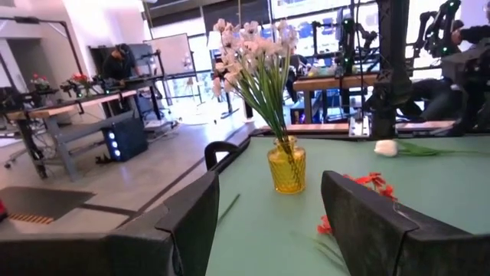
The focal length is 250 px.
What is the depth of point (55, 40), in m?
3.609
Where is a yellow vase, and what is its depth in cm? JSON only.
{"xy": [286, 156], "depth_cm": 45.9}
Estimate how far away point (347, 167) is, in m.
0.533
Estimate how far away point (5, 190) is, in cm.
283.2
